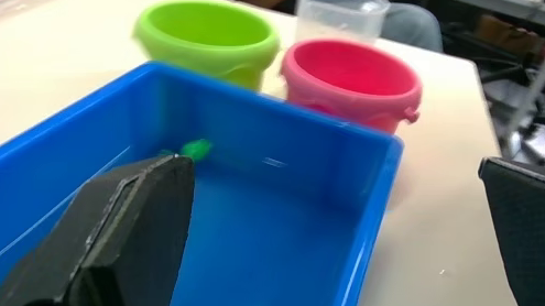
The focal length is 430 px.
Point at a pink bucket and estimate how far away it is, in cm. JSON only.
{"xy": [352, 77], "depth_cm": 41.3}
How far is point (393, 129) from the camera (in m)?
0.356
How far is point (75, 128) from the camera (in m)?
0.250
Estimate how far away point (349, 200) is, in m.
0.319
